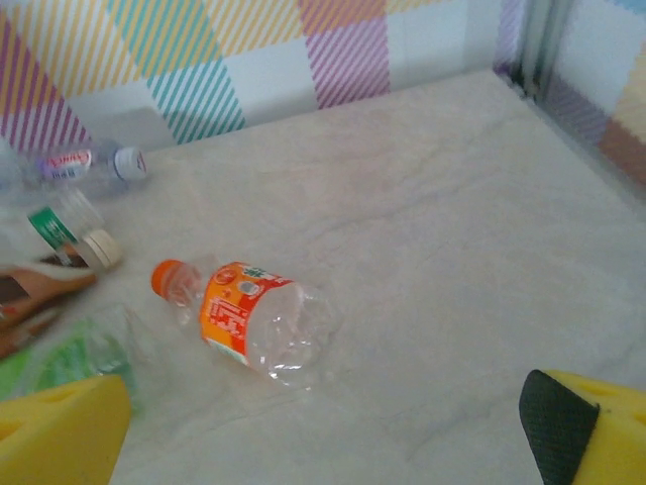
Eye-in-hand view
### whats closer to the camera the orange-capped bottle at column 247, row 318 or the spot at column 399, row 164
orange-capped bottle at column 247, row 318

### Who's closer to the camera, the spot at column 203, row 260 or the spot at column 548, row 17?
spot at column 203, row 260

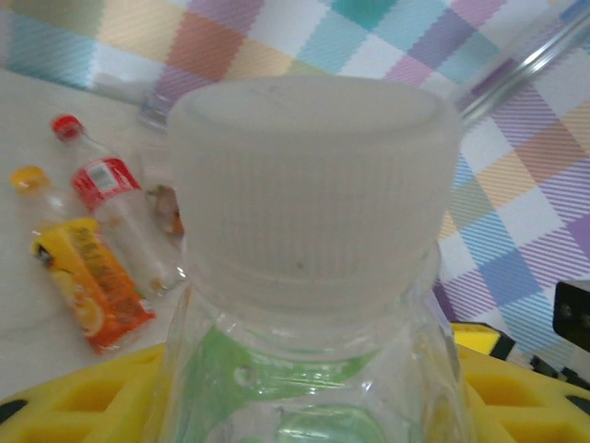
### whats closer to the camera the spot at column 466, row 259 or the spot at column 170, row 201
spot at column 170, row 201

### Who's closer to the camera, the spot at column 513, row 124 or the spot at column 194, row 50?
spot at column 194, row 50

